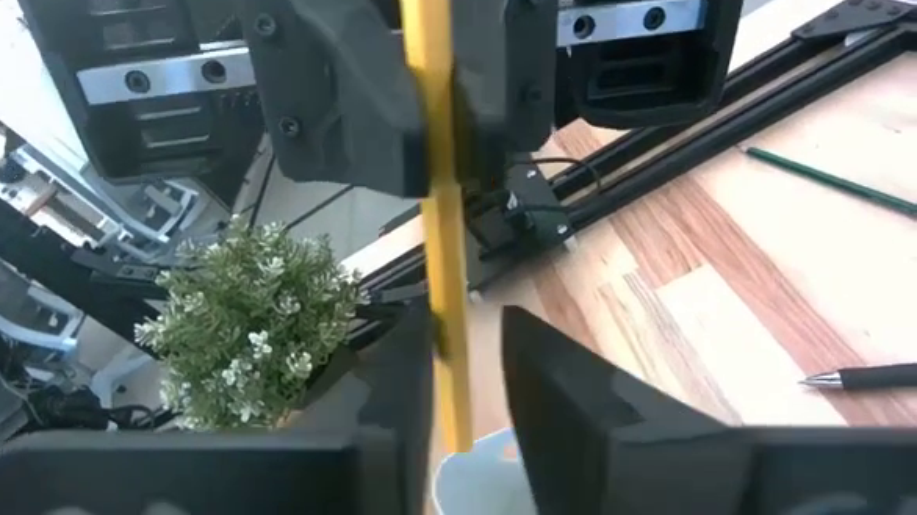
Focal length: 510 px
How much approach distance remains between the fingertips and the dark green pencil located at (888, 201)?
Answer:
Roughly 22.7 cm ahead of the tips.
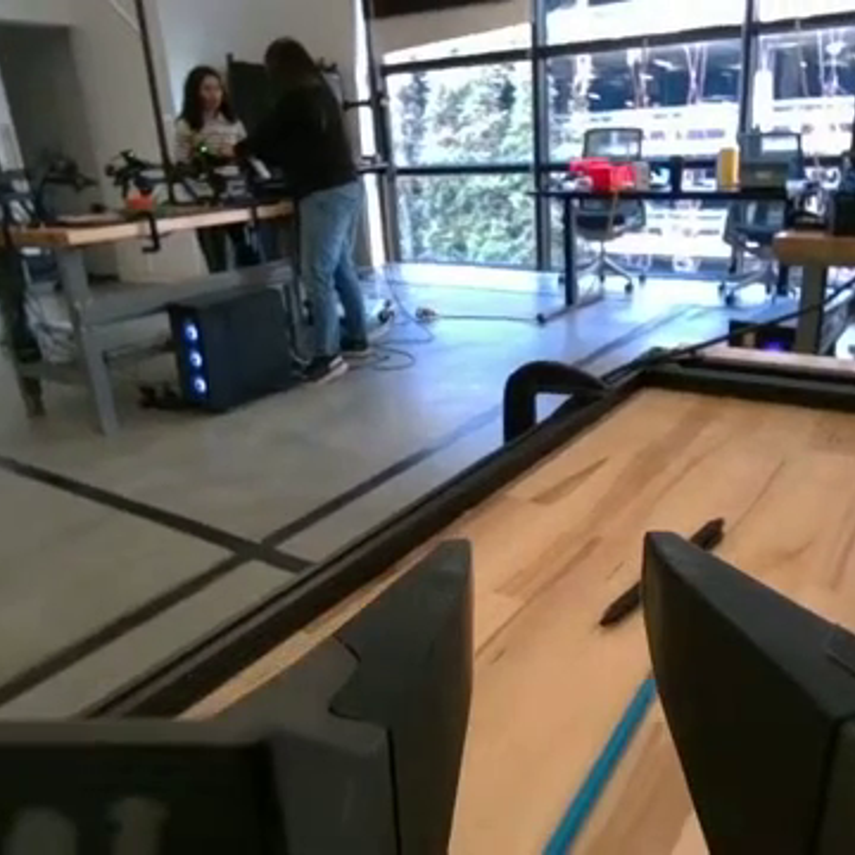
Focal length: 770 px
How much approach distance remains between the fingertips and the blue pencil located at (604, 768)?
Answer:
Roughly 15.7 cm ahead of the tips.
